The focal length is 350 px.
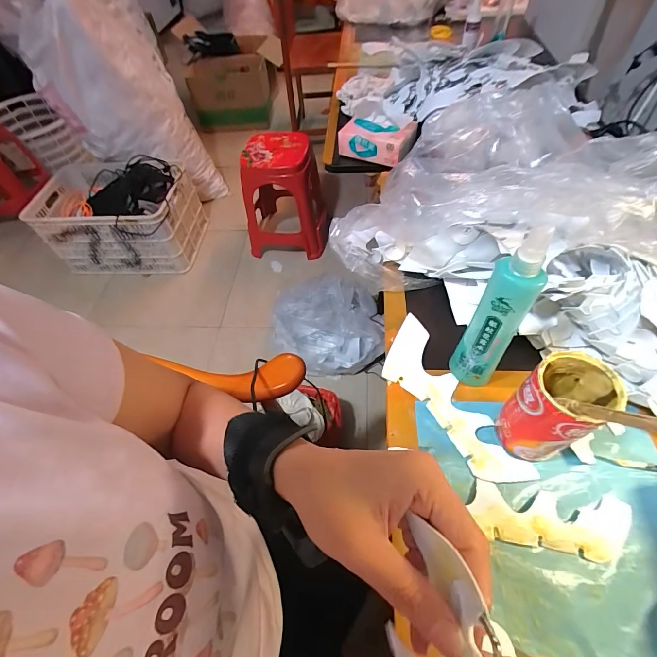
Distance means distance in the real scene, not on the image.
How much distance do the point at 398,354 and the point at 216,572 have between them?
0.304m

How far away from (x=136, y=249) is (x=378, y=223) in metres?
1.197

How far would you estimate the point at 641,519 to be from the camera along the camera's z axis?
1.087 feet

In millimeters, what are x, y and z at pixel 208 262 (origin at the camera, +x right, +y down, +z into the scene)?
(-565, -313, 1647)

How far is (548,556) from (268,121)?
226.2 centimetres

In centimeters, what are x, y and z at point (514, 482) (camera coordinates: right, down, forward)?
(19.0, 15.7, 35.7)

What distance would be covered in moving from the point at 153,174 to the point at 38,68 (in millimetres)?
404

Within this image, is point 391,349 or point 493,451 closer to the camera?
point 493,451

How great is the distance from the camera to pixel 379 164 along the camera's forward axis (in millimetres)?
708

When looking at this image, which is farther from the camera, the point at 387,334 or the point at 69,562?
the point at 387,334

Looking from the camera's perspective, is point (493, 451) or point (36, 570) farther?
point (493, 451)

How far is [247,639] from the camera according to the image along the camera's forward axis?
315mm

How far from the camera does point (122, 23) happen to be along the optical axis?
3.706 feet

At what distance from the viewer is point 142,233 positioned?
128.3 cm

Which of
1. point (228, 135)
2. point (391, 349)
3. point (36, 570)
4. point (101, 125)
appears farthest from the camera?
point (228, 135)

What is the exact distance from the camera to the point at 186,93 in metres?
1.861

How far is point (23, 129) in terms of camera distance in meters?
1.642

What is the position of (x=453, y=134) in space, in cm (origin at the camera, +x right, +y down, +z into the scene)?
(18.0, -27.9, 50.2)

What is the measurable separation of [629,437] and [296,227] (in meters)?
1.561

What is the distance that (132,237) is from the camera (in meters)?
1.309

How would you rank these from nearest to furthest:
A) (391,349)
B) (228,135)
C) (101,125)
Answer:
(391,349) → (101,125) → (228,135)

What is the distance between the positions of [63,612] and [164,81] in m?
1.692

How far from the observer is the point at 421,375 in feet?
1.413
